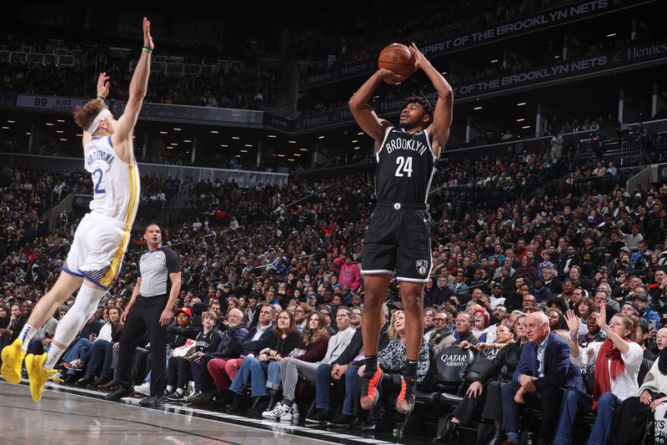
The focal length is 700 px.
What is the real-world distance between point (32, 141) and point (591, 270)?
33.9m

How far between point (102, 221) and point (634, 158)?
17.2 meters

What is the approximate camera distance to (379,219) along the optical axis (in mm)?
5016

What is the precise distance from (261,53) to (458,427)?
118 feet

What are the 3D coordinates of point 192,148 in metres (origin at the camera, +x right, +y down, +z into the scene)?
(-8.10, -4.25, 39.94)

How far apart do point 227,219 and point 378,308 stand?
2559cm

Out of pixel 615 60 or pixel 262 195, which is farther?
pixel 262 195

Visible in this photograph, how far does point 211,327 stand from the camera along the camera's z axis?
33.1 ft

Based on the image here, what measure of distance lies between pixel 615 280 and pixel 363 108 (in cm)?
799

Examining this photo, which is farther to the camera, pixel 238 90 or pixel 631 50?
pixel 238 90

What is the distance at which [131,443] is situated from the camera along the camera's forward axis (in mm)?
5488

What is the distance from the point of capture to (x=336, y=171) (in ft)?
112

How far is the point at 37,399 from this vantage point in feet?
16.6

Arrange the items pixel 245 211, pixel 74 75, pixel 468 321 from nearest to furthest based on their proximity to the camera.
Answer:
pixel 468 321
pixel 245 211
pixel 74 75

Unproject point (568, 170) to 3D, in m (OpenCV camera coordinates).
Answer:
(6.73, -1.48, 19.97)

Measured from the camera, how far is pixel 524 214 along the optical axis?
17094 mm

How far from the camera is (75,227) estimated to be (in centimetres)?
2800

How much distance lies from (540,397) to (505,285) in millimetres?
5247

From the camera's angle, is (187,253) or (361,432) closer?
(361,432)

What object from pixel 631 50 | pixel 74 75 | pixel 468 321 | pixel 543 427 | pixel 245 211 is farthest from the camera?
pixel 74 75

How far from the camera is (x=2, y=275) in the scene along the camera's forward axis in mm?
23906

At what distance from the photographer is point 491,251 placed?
1479 centimetres

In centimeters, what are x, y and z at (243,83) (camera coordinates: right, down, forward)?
(-488, -754, 3794)
